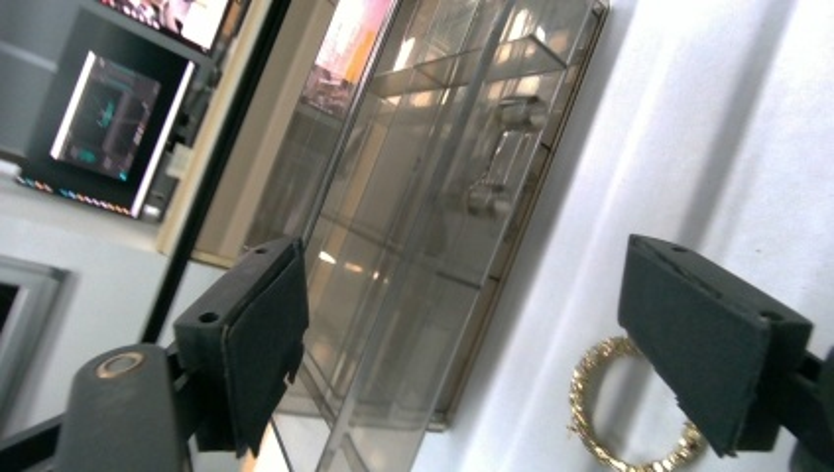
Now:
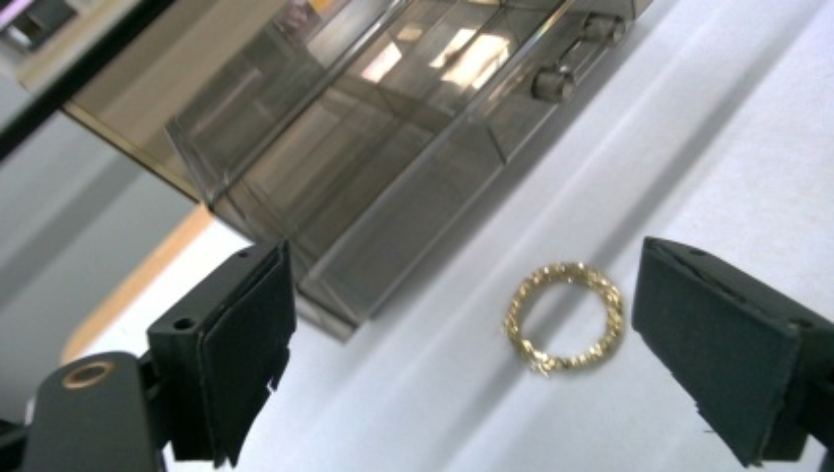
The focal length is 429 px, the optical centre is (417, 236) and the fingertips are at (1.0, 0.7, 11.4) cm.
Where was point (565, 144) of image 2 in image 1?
[580, 181]
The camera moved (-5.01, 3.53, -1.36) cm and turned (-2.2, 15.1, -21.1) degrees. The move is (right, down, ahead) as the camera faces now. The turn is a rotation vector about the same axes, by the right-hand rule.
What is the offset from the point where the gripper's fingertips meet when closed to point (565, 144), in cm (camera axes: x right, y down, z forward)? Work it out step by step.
In image 1: (580, 181)
Lens distortion: small
Corrected for the turn = (580, 181) rotated by (2.2, -15.1, 21.1) degrees = (473, 207)
Parallax in x = 473 − 565 = -92 px
Pixels from centre = 473 − 417 = 56 px
Depth = (focal length × move right − pixels from centre × move ahead) ÷ parallax = (429 × (-5.01) − 56 × (-1.36)) ÷ (-92) = (-2149.29 − (-76.16)) ÷ (-92) = -2073.13 ÷ (-92) = 22.5 cm
Right of the camera = (x − centre x) × depth ÷ focal length = (565 − 417) × 22.5 ÷ 429 = 7.8 cm
Down from the camera = (y − centre y) × depth ÷ focal length = (144 − 236) × 22.5 ÷ 429 = -4.8 cm
From the fingertips = (right, down, depth) − fingertips = (7.8, -4.8, 22.5) − (1.0, 0.7, 11.4) = (6.8, -5.5, 11.1) cm
Would the fingertips close on that exact spot? no
